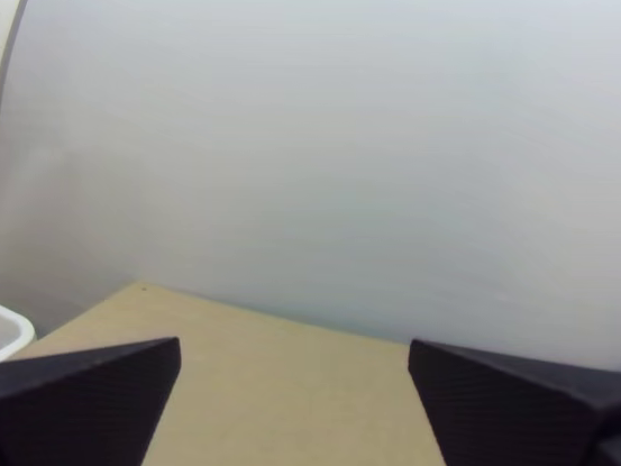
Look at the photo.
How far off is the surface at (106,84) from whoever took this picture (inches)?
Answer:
about 20.7in
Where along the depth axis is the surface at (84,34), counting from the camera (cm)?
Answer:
about 51.0cm
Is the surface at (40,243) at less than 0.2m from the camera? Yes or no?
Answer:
no
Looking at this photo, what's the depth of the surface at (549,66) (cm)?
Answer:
about 53.0cm
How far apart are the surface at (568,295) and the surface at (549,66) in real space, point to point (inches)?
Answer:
about 16.2in
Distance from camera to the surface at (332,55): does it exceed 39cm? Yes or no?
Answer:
yes
